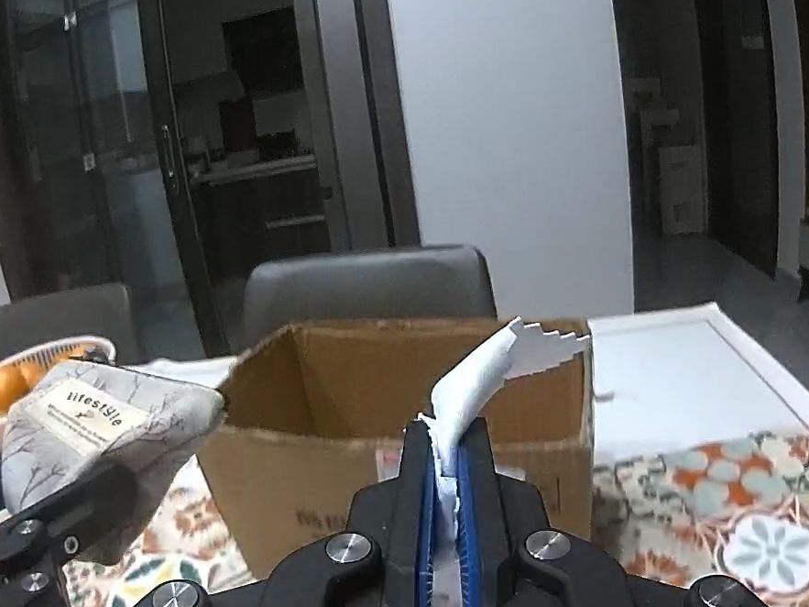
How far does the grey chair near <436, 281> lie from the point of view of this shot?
0.770 m.
